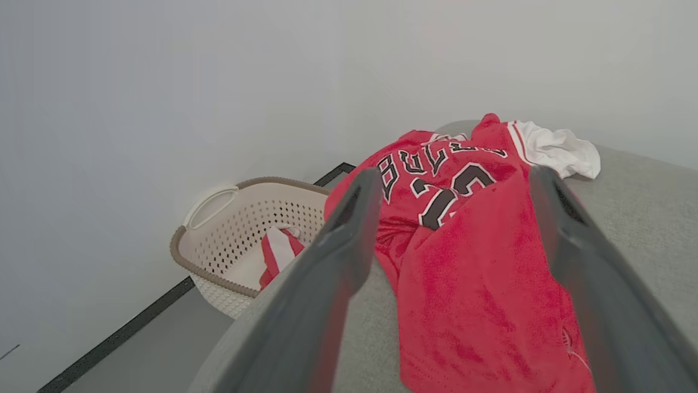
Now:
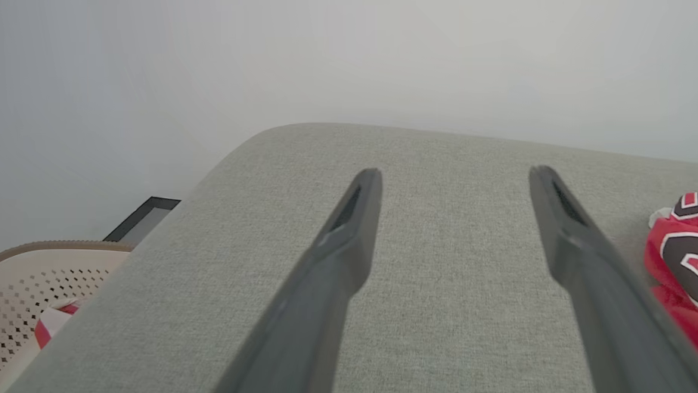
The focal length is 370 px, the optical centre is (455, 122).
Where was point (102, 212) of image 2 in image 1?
[312, 164]
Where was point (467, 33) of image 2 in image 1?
[650, 57]
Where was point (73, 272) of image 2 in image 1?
[292, 205]
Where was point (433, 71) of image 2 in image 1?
[608, 89]
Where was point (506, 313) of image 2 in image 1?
[688, 314]
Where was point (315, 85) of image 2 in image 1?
[496, 89]
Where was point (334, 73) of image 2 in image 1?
[514, 80]
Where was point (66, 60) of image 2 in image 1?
[315, 45]
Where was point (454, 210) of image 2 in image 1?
[633, 216]
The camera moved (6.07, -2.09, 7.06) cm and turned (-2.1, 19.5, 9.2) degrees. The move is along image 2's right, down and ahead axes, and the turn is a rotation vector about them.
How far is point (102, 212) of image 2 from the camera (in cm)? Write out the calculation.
In image 1: (312, 164)
Lens distortion: too large to triangulate
Estimated depth ≈ 70.0 cm
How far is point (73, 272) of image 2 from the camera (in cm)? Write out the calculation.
In image 1: (292, 205)
Lens distortion: too large to triangulate
Estimated depth ≈ 59.0 cm
